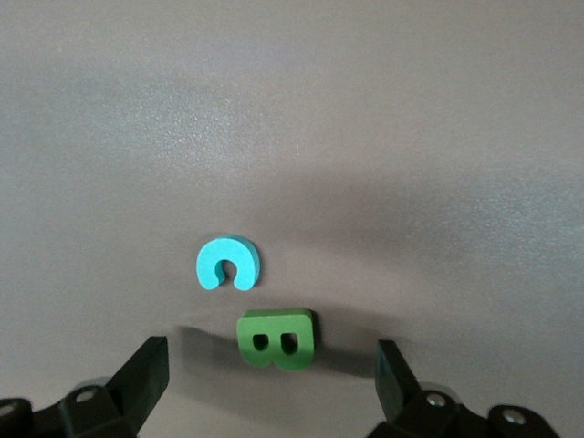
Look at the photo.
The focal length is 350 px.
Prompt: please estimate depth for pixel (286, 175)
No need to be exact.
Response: 14 cm.

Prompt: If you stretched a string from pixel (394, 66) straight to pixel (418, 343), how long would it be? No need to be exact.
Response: 11 cm.

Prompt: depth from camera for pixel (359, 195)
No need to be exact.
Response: 14 cm.

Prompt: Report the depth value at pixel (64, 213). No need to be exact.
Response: 15 cm.

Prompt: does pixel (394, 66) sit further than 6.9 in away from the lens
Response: No.

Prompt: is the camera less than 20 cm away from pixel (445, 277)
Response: Yes.

